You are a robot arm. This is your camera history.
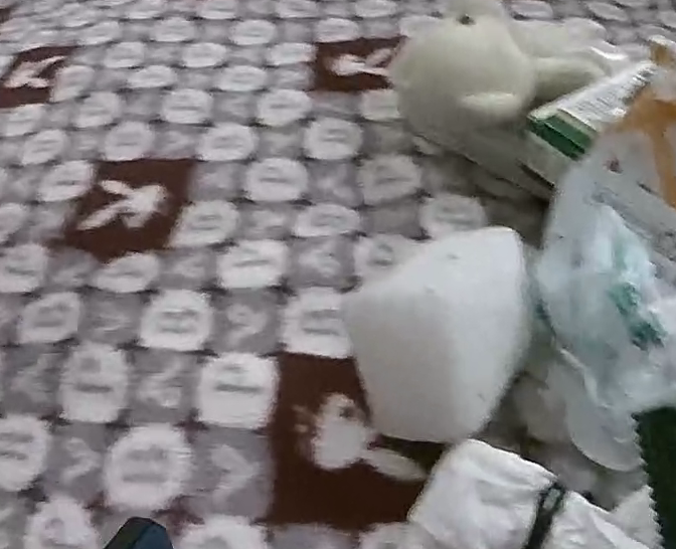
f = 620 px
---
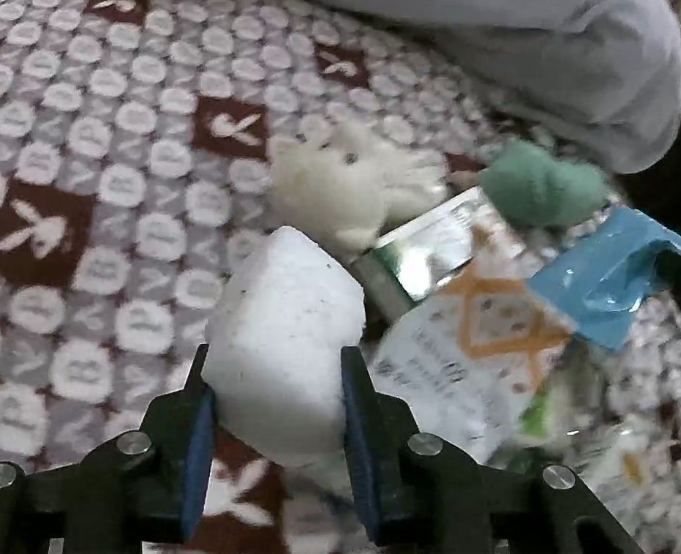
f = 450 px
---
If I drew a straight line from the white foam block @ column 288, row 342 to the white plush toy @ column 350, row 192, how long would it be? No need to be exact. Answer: 11cm
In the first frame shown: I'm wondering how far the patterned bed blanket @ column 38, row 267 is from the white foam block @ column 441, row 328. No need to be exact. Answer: 17cm
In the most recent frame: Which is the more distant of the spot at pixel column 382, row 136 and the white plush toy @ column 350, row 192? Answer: the spot at pixel column 382, row 136
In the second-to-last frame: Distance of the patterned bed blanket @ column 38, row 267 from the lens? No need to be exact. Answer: 23cm
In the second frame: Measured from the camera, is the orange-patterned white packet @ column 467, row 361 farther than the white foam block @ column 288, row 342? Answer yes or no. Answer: yes
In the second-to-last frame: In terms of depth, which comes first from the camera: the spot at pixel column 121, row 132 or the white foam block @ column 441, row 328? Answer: the white foam block @ column 441, row 328
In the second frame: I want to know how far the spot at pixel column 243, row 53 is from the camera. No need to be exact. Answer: 32cm
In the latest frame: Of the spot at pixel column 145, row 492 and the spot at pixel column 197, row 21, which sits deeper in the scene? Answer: the spot at pixel column 197, row 21
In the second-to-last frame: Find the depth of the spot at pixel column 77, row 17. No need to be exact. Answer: 38cm
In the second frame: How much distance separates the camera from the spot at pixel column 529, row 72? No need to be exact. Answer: 38cm
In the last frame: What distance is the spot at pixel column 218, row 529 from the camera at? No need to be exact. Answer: 15cm
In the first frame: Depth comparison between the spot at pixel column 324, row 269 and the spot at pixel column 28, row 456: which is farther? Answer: the spot at pixel column 324, row 269
